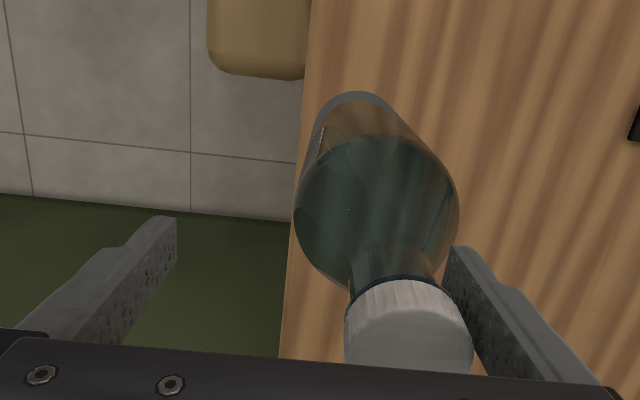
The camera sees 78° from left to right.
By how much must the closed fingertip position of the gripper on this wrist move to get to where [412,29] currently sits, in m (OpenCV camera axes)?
(0.103, -0.206, 0.262)

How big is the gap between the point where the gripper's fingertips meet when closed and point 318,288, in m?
0.390

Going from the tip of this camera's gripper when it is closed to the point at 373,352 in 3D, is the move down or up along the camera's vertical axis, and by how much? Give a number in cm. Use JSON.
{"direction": "down", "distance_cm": 2.8}

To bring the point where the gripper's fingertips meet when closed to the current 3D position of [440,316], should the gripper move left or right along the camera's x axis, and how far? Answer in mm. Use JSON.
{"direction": "right", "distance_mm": 40}

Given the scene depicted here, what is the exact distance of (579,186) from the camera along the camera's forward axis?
0.487m

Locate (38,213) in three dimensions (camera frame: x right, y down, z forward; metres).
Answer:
(-0.825, 0.040, 1.152)

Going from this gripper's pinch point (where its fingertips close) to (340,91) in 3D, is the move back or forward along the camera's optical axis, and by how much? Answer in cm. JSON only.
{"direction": "forward", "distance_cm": 28.5}

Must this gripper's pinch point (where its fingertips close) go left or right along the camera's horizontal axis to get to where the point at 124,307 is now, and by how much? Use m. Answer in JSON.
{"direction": "left", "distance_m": 0.055}

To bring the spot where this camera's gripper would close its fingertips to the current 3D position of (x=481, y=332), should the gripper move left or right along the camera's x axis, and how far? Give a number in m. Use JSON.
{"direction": "right", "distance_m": 0.055}

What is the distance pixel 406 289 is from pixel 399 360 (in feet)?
0.075

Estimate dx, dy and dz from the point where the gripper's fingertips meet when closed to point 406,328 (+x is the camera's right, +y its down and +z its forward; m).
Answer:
(0.030, 0.019, -0.039)

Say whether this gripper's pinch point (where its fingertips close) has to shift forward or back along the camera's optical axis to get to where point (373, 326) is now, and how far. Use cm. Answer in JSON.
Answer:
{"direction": "back", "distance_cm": 3.9}

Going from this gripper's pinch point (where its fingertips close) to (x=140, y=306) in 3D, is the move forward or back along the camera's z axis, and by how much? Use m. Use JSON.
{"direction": "back", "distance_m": 0.036}

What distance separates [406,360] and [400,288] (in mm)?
23

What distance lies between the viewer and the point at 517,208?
0.498 metres

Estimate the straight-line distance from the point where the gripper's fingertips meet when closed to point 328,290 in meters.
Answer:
0.392

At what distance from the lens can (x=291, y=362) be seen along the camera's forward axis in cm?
7.3

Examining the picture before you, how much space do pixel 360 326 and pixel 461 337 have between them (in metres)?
0.032

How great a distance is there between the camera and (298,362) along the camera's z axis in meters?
0.073

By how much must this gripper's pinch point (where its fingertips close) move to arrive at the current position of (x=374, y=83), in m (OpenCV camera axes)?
(0.064, -0.153, 0.282)
